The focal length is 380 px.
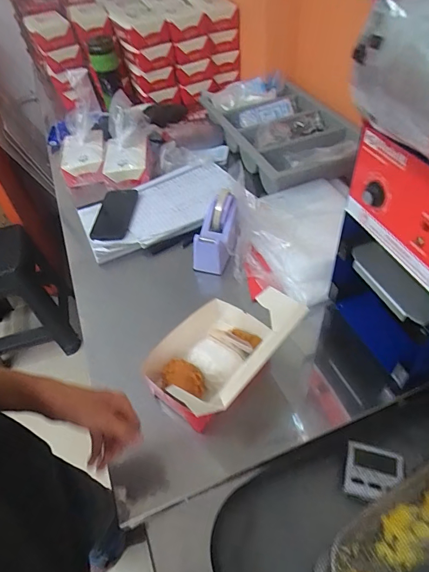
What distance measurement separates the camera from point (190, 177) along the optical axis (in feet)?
3.283

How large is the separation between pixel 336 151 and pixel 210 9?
983mm

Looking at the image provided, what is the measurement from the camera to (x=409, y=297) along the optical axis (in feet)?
1.802

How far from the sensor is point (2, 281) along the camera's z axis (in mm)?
1477

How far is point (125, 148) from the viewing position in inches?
41.13

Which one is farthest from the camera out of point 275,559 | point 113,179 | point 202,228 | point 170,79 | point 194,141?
point 170,79

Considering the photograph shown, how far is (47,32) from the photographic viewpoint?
130.8cm

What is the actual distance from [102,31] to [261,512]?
166.9 cm

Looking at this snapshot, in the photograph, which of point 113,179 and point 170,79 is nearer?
point 113,179

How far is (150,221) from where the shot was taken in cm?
88.2

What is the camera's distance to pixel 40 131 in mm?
2143

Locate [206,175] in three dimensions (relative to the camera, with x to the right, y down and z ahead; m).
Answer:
(-0.021, -0.290, 1.005)

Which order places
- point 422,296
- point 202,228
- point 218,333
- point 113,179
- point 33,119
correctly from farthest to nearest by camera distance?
1. point 33,119
2. point 113,179
3. point 202,228
4. point 218,333
5. point 422,296

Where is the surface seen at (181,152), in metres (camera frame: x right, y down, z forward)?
(-0.093, -0.371, 1.067)

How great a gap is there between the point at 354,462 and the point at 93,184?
0.901 meters

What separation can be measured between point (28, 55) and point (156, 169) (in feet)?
4.812

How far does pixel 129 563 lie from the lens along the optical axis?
3.579 ft

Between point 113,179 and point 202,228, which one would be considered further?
point 113,179

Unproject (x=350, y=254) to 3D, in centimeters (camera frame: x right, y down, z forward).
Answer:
(21.0, -4.9, 59.0)

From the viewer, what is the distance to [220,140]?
3.675 ft

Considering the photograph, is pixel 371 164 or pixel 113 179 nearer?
pixel 371 164

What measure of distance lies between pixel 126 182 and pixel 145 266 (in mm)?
269

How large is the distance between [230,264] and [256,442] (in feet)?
1.056
